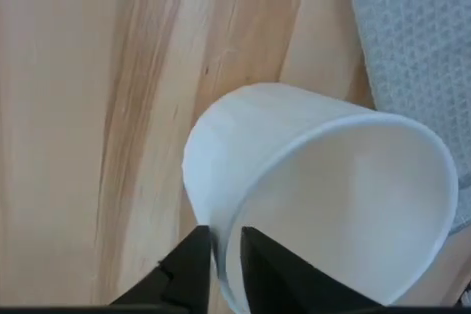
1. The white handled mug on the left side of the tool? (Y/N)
N.
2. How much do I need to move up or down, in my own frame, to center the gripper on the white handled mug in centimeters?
Go 0.6 centimetres up.
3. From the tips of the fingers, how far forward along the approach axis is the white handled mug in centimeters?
About 5.6 centimetres, forward only.
